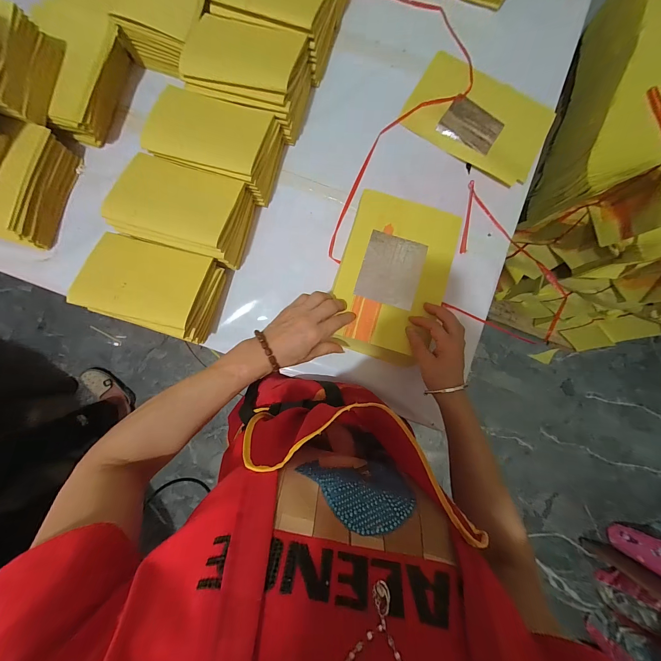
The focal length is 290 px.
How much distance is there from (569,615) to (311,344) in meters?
2.096

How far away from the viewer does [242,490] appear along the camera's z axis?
0.203 metres

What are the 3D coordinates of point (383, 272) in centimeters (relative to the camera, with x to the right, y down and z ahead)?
(7.9, -8.7, 43.4)

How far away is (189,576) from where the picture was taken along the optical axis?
169mm

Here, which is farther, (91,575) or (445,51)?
(445,51)

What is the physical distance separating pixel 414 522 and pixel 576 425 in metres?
1.710

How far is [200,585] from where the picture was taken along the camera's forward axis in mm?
162

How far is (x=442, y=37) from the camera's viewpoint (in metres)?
0.523

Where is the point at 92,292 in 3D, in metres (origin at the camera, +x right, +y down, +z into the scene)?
(-0.315, -0.051, 0.383)

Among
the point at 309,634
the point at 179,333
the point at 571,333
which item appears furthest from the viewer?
the point at 571,333

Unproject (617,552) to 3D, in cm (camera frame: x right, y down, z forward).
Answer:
(133.0, 102.8, 133.8)

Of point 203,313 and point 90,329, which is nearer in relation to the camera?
point 203,313

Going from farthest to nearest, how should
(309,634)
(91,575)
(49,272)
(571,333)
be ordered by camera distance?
(571,333) > (49,272) > (91,575) > (309,634)

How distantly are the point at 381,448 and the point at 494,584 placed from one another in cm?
12.7

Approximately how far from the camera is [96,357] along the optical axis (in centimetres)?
135.4

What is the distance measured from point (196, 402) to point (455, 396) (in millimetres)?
315

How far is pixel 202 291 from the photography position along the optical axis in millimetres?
408

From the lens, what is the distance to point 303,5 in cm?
44.4

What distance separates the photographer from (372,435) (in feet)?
1.033

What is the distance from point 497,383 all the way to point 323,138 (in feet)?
4.462

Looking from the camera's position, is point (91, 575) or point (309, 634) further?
point (91, 575)

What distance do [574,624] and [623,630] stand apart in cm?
19.1

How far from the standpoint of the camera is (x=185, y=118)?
44.9cm
